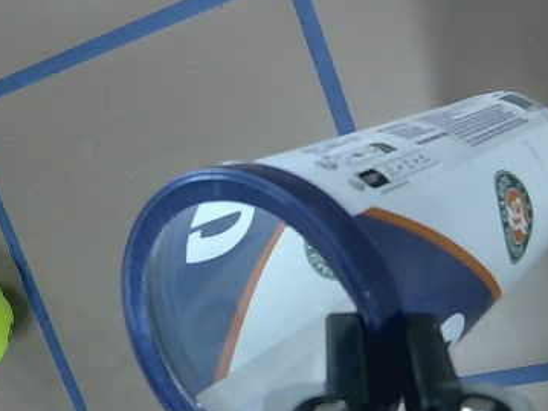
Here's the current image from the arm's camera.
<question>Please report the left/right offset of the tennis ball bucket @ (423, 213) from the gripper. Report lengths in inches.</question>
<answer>From here, 0.4 in right.</answer>
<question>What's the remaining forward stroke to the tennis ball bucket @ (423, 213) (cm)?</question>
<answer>2.5 cm from the fingertips.</answer>
